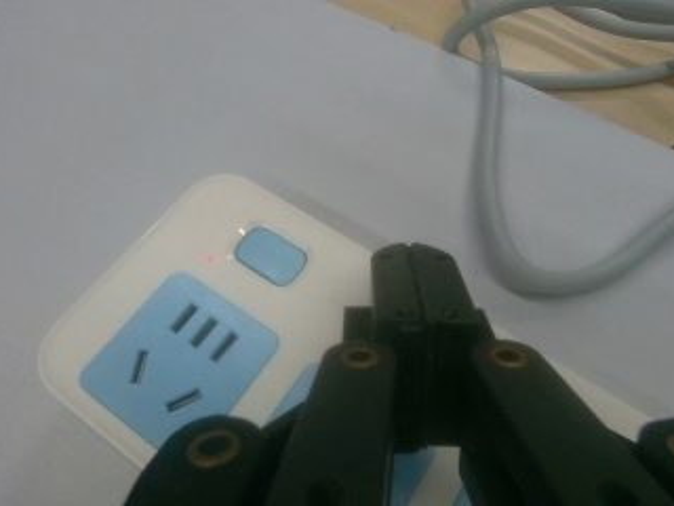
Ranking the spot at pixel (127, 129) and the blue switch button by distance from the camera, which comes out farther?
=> The spot at pixel (127, 129).
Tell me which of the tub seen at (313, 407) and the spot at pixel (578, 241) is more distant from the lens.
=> I don't see the tub anywhere in the frame.
